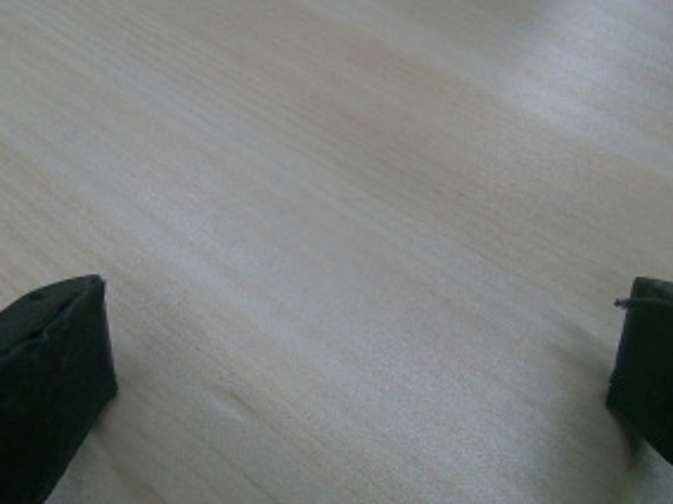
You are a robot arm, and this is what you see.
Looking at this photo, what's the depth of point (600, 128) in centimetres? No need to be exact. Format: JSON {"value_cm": 13}
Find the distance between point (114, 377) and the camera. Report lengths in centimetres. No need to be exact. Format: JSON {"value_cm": 10}
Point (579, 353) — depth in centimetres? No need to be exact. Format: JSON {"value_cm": 10}
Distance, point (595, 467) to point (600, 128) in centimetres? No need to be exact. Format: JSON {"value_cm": 8}
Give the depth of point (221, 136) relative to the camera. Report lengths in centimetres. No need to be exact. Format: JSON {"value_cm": 13}
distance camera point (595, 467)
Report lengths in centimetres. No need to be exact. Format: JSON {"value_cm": 9}
